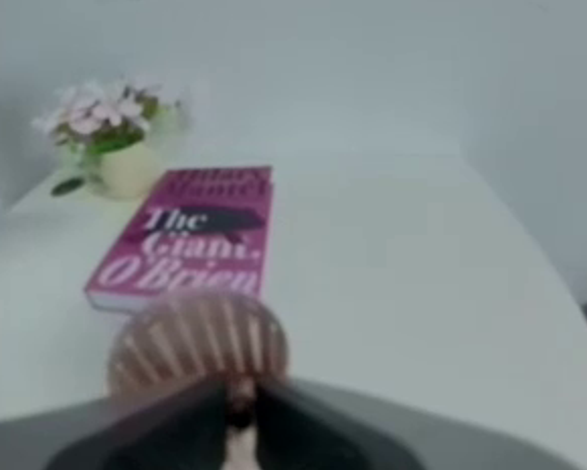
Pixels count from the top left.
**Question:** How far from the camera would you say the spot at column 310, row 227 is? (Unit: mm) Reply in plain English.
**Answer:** In this image, the depth of the spot at column 310, row 227 is roughly 371 millimetres.

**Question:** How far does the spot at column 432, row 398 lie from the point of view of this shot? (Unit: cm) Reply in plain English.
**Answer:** Along the camera's viewing axis, the spot at column 432, row 398 is 22.1 centimetres out.

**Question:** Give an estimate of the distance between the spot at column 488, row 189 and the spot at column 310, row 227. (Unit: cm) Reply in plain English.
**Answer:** Straight-line distance, the spot at column 488, row 189 to the spot at column 310, row 227: 30.3 centimetres.

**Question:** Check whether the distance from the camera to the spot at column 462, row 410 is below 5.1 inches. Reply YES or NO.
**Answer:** NO

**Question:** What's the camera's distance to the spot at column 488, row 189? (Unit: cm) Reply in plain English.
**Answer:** The range from the camera to the spot at column 488, row 189 is 45.0 centimetres.

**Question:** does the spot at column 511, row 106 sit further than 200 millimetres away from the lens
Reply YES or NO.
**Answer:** YES

